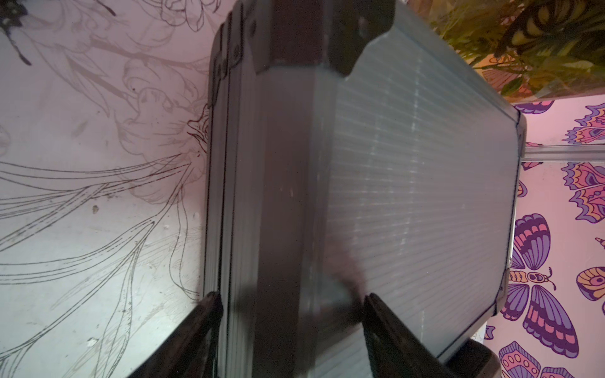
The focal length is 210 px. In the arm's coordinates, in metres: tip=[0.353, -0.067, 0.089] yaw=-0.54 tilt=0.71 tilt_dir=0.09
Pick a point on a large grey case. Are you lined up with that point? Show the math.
Large grey case: at (366, 142)
Spot straight below the gripper: (293, 304)
Gap right in the picture ≈ 0.019 m
Gap up in the picture ≈ 0.066 m
Picture right, in the arm's axes = (cos(yaw), sin(yaw)) = (cos(-0.54), sin(-0.54)) = (0.858, -0.514)
Picture up, in the arm's axes = (-sin(yaw), cos(yaw)) = (0.514, 0.858)
Move = gap right · picture right + gap up · picture up = 0.019 · (0.858, -0.514) + 0.066 · (0.514, 0.858) = (0.050, 0.047) m
Goal = tip + move = (0.353, -0.067) + (0.050, 0.047) = (0.403, -0.020) m
Length of the move = √(0.050² + 0.047²) = 0.069 m
Lined up (within 0.02 m)? 0.069 ≥ 0.02, so no
